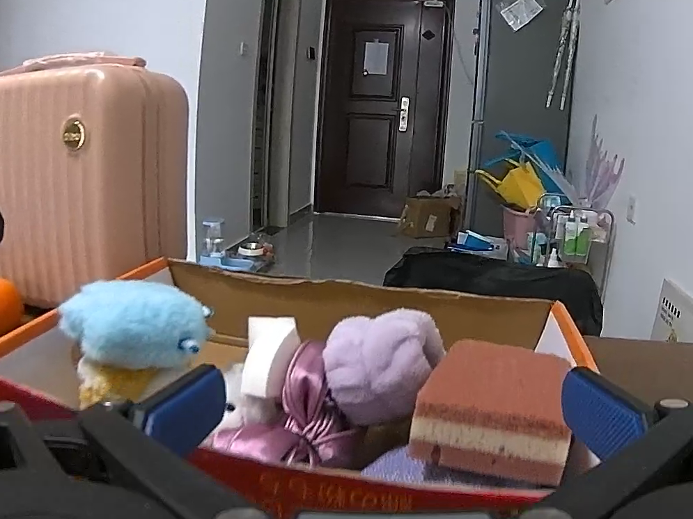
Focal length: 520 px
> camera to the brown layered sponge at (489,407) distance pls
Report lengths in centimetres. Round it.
21 centimetres
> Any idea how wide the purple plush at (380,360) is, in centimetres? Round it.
6 centimetres
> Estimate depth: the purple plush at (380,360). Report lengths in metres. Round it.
0.24 metres
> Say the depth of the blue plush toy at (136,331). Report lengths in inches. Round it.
9 inches
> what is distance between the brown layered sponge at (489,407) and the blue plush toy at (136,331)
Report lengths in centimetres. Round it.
18 centimetres
